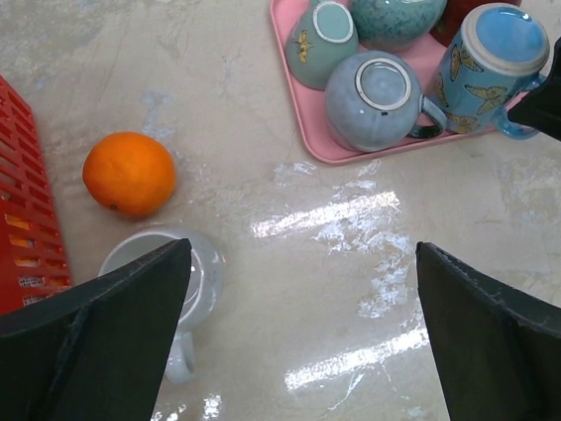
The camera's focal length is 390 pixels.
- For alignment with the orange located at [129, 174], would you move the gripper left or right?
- left
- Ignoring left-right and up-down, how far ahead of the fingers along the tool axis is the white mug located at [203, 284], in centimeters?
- 6.3cm
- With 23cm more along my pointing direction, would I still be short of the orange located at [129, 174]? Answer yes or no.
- no
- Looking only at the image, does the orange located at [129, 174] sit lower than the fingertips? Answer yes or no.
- no
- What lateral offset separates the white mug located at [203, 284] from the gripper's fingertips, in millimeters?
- left: 85mm
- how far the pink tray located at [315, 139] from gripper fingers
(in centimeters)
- 28.9cm
